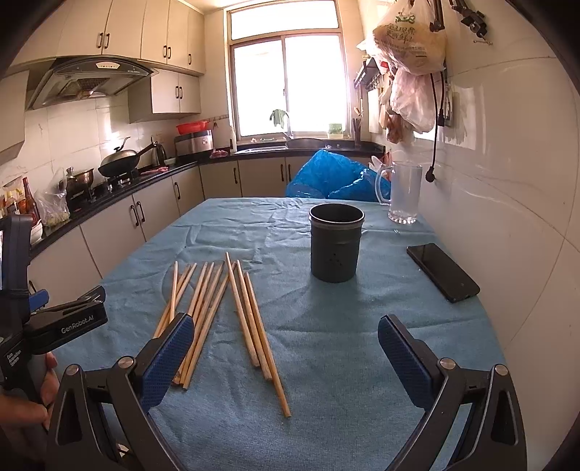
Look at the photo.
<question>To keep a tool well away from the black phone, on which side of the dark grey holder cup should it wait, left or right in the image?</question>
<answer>left</answer>
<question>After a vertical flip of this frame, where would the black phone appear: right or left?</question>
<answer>right</answer>
